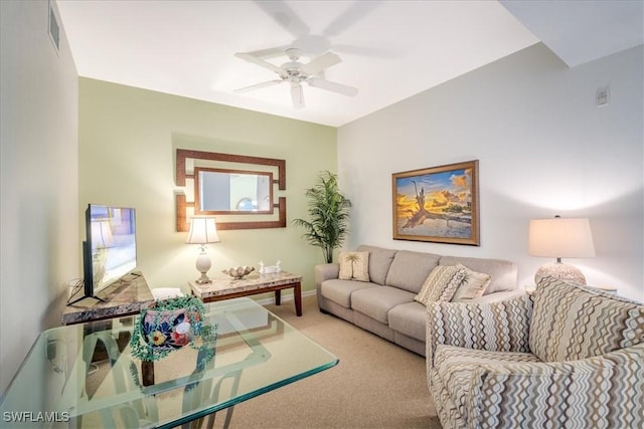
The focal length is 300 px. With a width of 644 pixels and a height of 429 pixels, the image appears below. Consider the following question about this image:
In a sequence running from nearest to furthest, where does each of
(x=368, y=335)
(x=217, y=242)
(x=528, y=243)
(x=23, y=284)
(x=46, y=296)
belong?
(x=23, y=284) < (x=46, y=296) < (x=528, y=243) < (x=368, y=335) < (x=217, y=242)

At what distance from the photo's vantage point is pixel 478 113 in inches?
123

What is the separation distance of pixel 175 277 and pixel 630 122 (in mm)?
4565

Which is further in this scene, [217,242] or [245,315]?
[217,242]

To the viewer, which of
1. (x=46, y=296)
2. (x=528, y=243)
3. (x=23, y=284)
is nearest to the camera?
(x=23, y=284)

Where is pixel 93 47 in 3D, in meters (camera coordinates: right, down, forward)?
(-2.01, -1.47, 2.62)

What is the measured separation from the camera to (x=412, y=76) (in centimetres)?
325

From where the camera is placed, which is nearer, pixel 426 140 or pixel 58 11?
pixel 58 11

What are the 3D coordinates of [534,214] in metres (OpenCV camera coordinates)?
(1.93, 0.00, 2.71)

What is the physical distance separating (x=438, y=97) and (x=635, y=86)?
5.49ft

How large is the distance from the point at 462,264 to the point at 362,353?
1.32 metres

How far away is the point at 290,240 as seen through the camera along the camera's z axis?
454cm

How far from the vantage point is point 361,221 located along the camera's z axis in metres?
4.59

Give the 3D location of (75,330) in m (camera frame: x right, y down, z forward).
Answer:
(-1.40, 0.66, 1.70)

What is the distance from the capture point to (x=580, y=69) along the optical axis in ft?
7.99

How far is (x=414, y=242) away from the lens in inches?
149

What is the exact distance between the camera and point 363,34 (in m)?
2.47

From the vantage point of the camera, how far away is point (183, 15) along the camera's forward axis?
2.21 m

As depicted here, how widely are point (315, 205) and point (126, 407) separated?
3790 mm

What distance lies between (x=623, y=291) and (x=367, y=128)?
131 inches

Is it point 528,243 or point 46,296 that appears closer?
point 46,296

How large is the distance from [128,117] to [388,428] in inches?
154

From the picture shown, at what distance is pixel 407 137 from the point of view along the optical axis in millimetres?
3881
